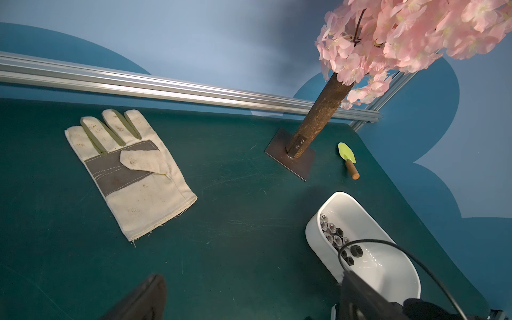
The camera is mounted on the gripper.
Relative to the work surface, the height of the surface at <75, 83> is 6 cm.
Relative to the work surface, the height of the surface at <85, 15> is 14 cm.
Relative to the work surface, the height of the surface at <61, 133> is 0 cm.
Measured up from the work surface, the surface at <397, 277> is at 2 cm.
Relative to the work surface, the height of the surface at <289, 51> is 18 cm.
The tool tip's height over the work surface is 23 cm.
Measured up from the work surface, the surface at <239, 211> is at 0 cm.
